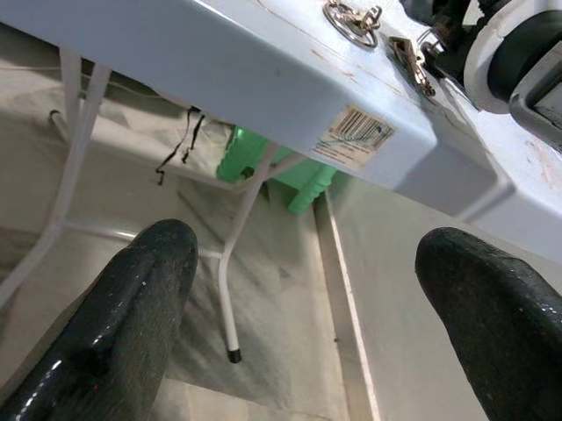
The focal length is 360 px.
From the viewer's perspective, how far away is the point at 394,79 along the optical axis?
0.220 m

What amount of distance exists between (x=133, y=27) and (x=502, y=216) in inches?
10.21

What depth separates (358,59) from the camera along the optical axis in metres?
0.204

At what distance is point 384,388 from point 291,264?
0.398 m

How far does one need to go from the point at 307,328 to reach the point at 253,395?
223 millimetres

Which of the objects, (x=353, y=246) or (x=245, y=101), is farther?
(x=353, y=246)

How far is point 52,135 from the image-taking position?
0.860 m

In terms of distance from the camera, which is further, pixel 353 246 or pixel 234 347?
pixel 353 246

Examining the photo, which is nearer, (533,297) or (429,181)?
(533,297)

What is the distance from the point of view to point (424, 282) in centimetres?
9.8

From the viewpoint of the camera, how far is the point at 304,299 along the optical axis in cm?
98.8

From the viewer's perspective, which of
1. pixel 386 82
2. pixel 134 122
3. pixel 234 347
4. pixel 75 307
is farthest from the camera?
pixel 134 122

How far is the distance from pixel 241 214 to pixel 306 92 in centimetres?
63.0

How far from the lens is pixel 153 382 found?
0.235 ft

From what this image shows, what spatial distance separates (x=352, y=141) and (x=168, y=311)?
141mm

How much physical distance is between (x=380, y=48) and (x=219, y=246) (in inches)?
29.41

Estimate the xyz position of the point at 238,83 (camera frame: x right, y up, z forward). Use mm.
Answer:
(-21, 56, 155)

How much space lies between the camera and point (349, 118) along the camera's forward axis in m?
0.178

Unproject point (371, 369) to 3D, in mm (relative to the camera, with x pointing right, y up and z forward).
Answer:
(219, -407, 896)

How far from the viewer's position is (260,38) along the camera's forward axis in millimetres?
146

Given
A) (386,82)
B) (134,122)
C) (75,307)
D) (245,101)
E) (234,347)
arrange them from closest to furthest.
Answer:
1. (75,307)
2. (245,101)
3. (386,82)
4. (234,347)
5. (134,122)

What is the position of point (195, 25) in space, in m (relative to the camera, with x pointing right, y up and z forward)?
(-0.035, 0.072, 0.135)

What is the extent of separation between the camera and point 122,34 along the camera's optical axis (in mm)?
132
